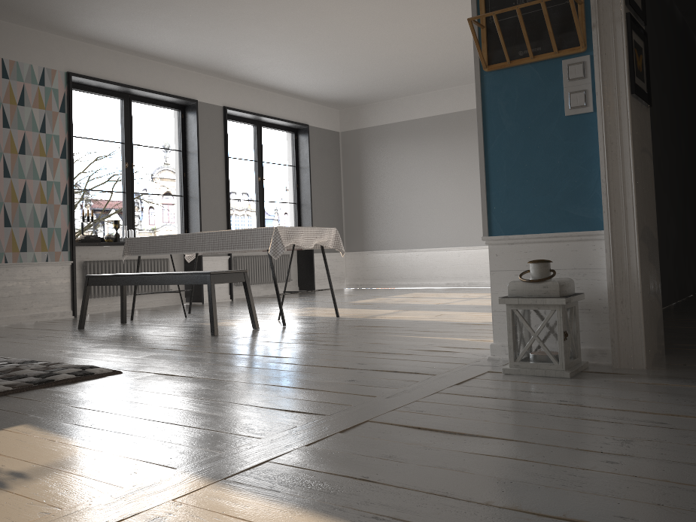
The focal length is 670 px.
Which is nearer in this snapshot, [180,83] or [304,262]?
[180,83]

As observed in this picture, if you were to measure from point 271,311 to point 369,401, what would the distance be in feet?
14.4

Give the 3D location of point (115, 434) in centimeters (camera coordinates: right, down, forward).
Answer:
(-73, 54, 211)

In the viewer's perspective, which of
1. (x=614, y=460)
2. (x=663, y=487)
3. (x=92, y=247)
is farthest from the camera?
(x=92, y=247)

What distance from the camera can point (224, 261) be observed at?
8.87 m

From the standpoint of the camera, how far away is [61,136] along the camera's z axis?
6974 millimetres

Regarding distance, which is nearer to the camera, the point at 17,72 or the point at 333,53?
the point at 17,72

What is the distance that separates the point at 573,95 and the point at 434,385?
1.44m

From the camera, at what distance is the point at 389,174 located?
10.6 metres

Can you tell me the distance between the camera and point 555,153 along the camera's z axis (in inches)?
120

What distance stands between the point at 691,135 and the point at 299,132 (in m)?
5.59

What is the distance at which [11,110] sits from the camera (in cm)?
654

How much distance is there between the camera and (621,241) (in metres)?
2.87

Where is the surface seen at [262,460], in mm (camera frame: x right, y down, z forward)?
(-223, 521, 1772)

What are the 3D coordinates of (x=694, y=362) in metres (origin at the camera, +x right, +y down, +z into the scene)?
(1.52, 0.44, 2.95)

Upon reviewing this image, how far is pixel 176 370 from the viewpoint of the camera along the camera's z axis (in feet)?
10.8

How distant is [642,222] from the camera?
2.92 meters

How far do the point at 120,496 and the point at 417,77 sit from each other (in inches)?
331

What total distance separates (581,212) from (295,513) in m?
2.10

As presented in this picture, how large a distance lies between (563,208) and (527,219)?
0.58 feet

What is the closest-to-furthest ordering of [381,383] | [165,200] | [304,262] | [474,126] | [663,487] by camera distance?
[663,487]
[381,383]
[474,126]
[304,262]
[165,200]

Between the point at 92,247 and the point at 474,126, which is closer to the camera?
the point at 92,247

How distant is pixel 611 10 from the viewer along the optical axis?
9.36 ft
